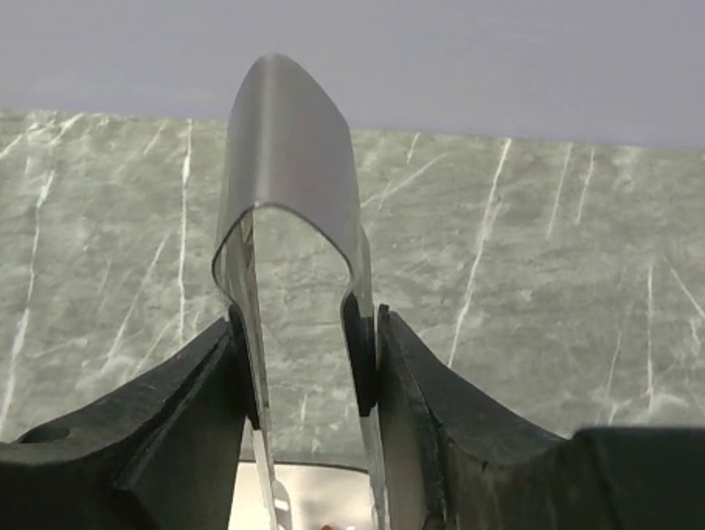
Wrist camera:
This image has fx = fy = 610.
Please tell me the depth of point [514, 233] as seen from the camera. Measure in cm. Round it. I'd estimate 42 cm.
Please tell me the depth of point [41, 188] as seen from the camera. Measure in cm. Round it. I'd estimate 42 cm.
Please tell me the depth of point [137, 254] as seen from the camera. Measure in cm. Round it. I'd estimate 40 cm.
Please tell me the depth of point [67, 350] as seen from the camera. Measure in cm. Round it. I'd estimate 37 cm.
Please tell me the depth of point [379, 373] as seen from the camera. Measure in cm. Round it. I'd estimate 13 cm.
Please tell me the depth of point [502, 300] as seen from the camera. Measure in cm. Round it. I'd estimate 39 cm.
